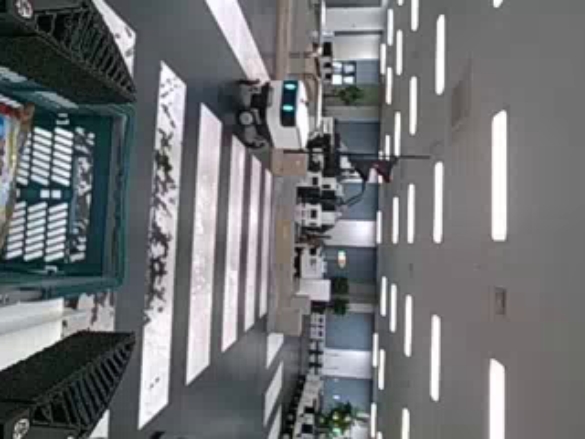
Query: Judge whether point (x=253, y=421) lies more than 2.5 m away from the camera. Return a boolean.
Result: true
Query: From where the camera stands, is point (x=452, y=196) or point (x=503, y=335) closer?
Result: point (x=503, y=335)
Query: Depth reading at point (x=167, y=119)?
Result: 2.57 m
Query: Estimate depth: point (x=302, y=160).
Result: 7.07 m
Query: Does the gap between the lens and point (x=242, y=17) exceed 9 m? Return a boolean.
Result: false
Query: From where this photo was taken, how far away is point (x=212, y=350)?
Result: 3.70 m
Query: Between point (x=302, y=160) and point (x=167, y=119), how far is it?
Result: 4.62 m
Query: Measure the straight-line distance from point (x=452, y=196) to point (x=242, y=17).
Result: 3.61 m
